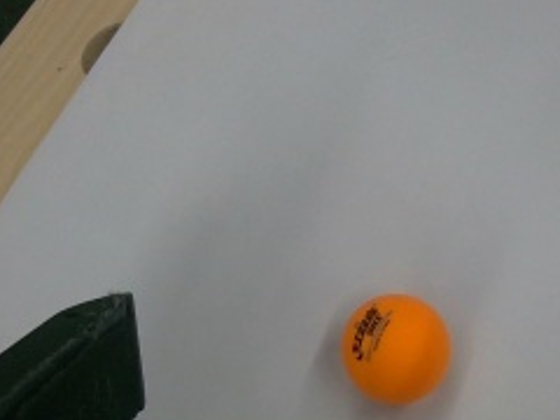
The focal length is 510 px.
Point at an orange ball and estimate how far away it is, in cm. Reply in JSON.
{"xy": [395, 348], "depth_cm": 17.6}
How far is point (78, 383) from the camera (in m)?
0.07
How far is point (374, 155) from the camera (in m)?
0.26
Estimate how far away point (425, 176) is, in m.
0.25
